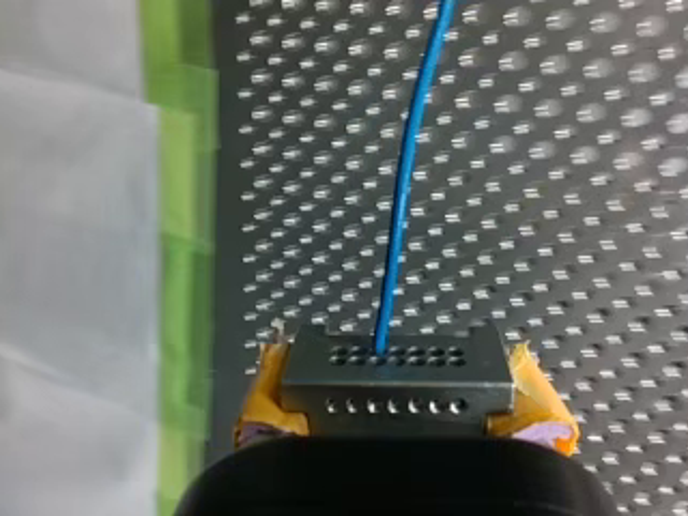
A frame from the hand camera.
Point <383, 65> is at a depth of 341 mm.
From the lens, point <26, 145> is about 474 mm away.
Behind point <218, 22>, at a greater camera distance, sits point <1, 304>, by 187 mm.
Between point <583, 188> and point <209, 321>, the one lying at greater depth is point <209, 321>.
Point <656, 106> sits 291 mm from the camera.
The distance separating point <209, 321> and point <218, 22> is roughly 189 mm.
